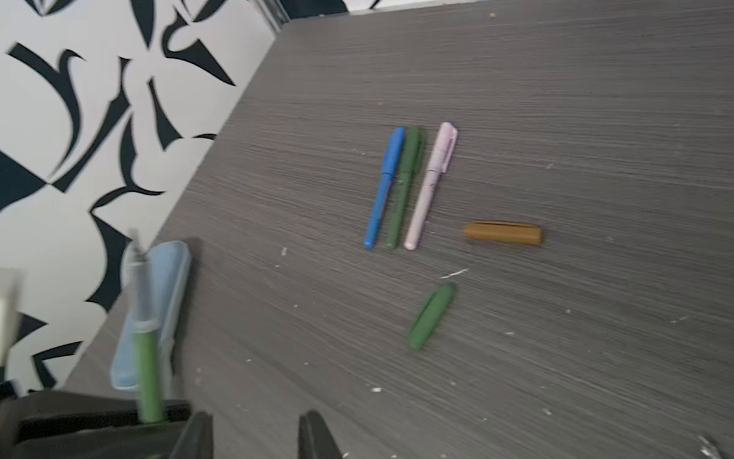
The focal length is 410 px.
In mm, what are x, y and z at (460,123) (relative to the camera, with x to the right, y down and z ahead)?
(93, -108, 476)

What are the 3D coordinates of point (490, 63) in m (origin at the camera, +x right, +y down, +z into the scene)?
(0.130, -0.176, 0.501)

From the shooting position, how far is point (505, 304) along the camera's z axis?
378 mm

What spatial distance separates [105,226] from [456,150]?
517 mm

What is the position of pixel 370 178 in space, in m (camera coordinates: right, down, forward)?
(0.000, -0.056, 0.486)

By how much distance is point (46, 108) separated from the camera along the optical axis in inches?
18.22

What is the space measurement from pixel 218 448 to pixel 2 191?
41.5cm

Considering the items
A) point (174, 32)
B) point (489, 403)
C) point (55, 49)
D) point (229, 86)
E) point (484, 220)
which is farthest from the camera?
point (229, 86)

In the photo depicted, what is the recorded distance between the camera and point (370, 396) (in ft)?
1.240

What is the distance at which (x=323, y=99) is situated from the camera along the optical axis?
0.580 metres

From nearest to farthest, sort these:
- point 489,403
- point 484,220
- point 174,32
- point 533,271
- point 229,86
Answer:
point 489,403
point 533,271
point 484,220
point 174,32
point 229,86

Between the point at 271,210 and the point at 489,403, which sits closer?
the point at 489,403

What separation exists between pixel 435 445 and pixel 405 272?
13.5cm

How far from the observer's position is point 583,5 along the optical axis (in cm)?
49.0

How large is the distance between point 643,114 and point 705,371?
0.196 m

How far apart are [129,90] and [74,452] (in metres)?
0.549

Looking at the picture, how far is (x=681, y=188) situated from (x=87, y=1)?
67.0 cm

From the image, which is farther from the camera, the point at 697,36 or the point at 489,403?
the point at 697,36

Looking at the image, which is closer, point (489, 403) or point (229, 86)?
point (489, 403)

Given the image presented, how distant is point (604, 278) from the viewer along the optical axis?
365 millimetres

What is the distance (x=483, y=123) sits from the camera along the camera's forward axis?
1.530ft

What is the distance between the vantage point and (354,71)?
58.2 centimetres

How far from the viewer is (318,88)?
597 millimetres
